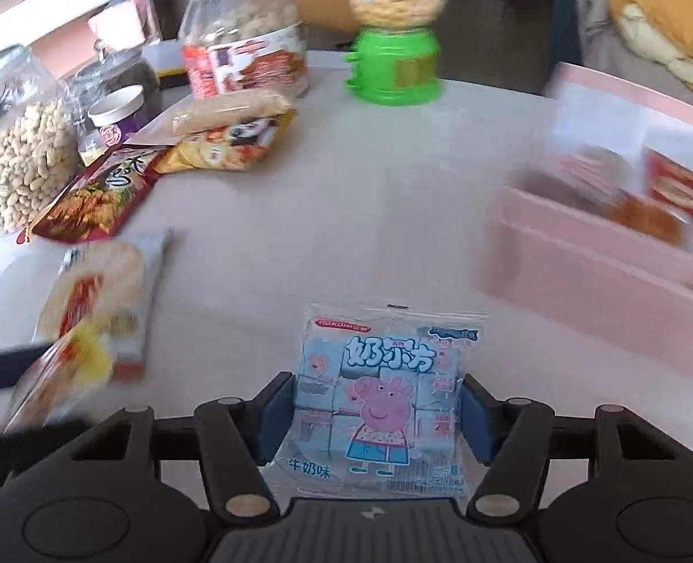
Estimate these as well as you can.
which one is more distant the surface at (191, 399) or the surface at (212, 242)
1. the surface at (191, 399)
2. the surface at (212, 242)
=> 2
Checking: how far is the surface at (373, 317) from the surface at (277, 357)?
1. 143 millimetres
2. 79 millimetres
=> 2
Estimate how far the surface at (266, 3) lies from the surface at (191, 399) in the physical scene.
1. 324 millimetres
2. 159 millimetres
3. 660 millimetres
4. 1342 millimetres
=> 1
